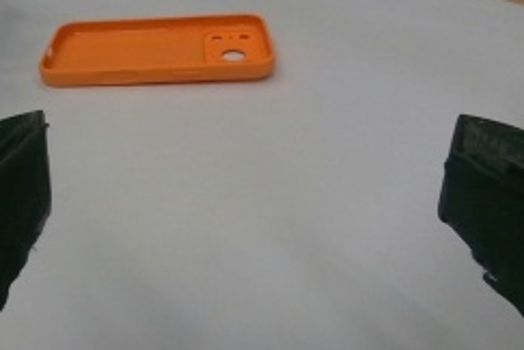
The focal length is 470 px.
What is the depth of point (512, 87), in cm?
29.0
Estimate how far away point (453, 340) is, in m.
0.162
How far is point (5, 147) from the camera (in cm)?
7.9
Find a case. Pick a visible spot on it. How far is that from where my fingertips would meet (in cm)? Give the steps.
Where the fingertips would meet: at (234, 138), depth: about 11.2 cm
Case: at (162, 50), depth: about 33.2 cm
Ahead = object depth - fingertip depth = 33.2 - 11.2 = 22.0 cm
Right of the fingertips: about -3.3 cm
Down from the fingertips: about -4.9 cm
Straight-line distance = sqrt(ahead^2 + right^2 + down^2) = sqrt(22.0^2 + (-3.3)^2 + (-4.9)^2) = 22.8 cm
